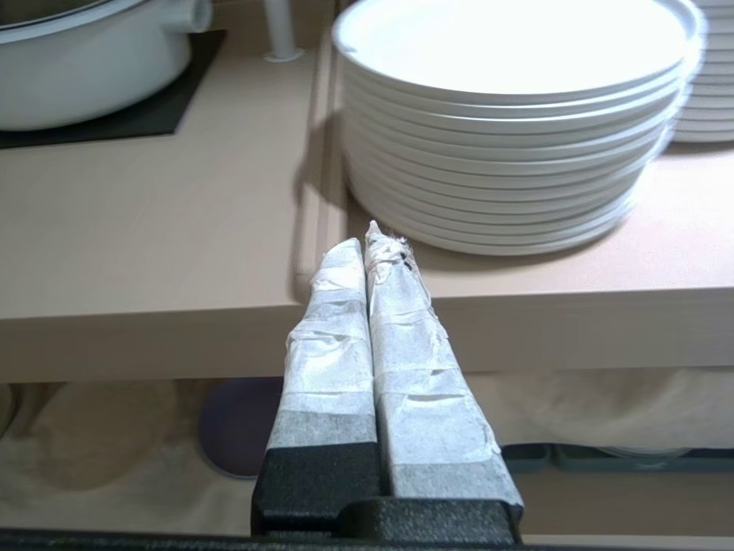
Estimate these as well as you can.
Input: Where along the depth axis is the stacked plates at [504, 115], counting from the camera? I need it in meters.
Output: Along the camera's viewing axis, the stacked plates at [504, 115] is 0.282 meters out.
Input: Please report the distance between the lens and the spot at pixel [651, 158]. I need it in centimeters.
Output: From where the picture was taken, the spot at pixel [651, 158] is about 33.6 centimeters away.
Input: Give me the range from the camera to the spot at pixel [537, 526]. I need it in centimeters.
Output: The spot at pixel [537, 526] appears at a camera distance of 66.7 centimeters.
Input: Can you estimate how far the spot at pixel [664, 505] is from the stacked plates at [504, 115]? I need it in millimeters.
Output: The spot at pixel [664, 505] lies at a distance from the stacked plates at [504, 115] of about 660 millimeters.
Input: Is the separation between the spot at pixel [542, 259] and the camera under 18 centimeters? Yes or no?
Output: no
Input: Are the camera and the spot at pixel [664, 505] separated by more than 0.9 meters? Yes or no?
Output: no
